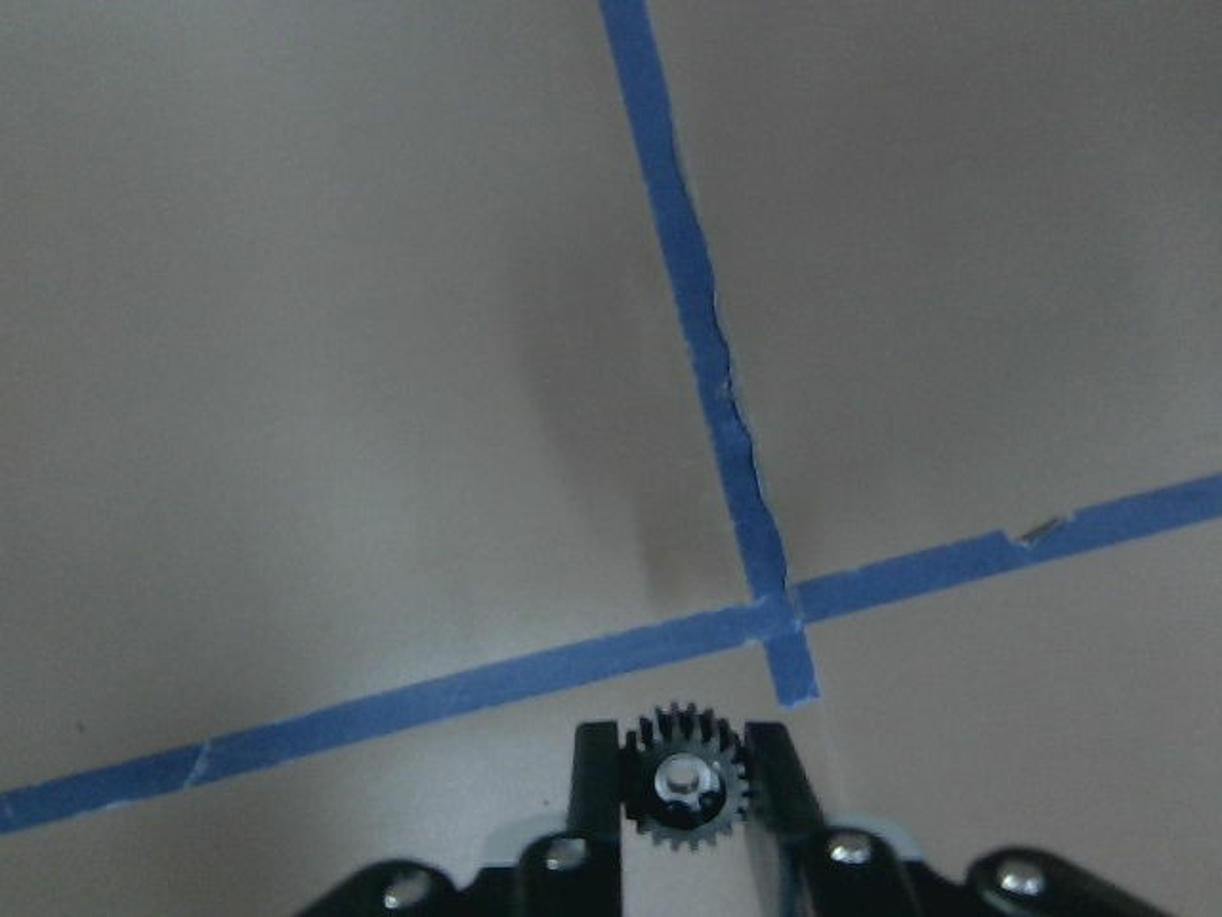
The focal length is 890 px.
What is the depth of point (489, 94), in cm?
19.7
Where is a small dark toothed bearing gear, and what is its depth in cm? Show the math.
Location: (684, 768)
Edges: (686, 707), (686, 843)
Span in the image = 843 - 707 = 136 px
Real span ≈ 2.1 cm
Depth = focal length × real span / span in the image = 890 × 2.1 / 136 = 13.7 cm
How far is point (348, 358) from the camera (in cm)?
20.2
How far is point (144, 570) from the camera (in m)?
0.20
